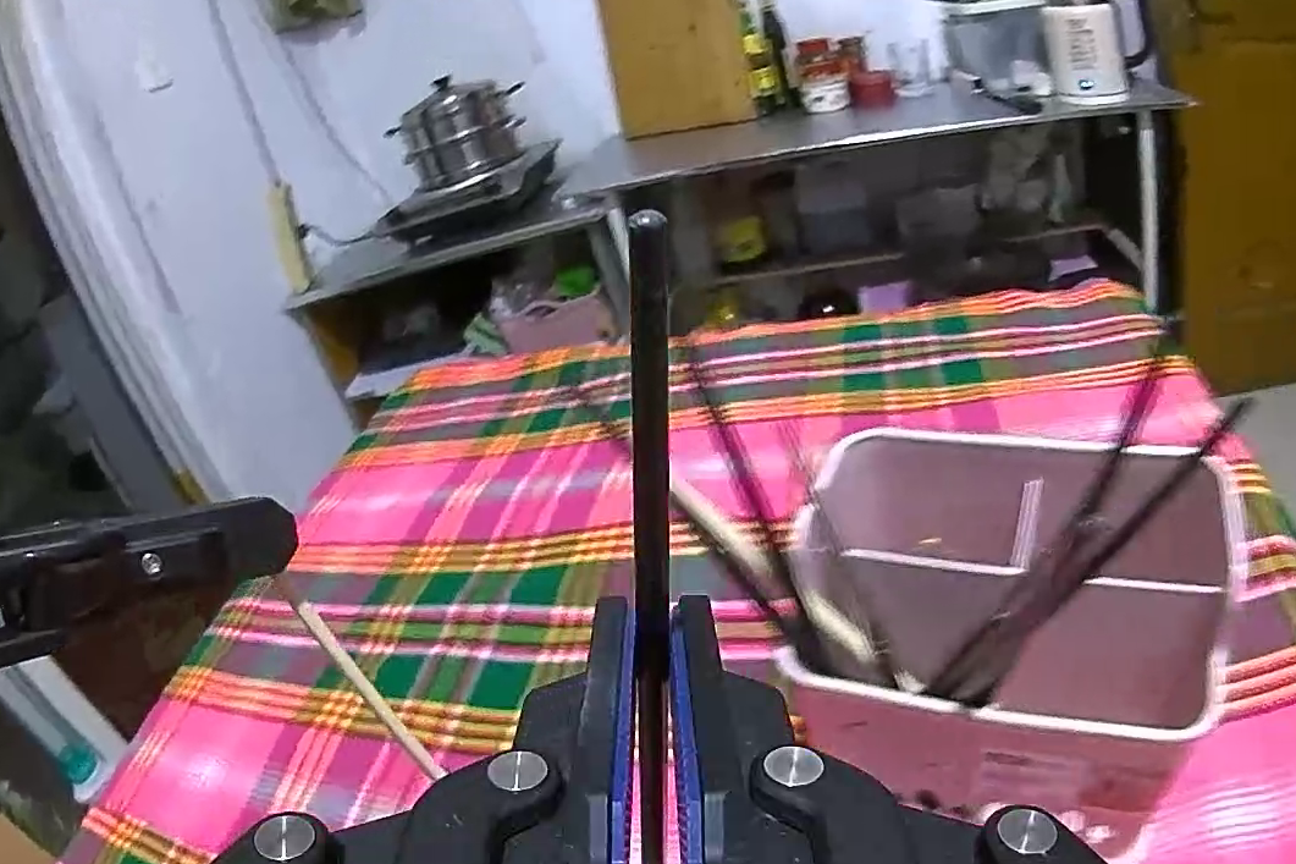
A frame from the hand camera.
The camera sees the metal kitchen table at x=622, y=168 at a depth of 137.6 cm.
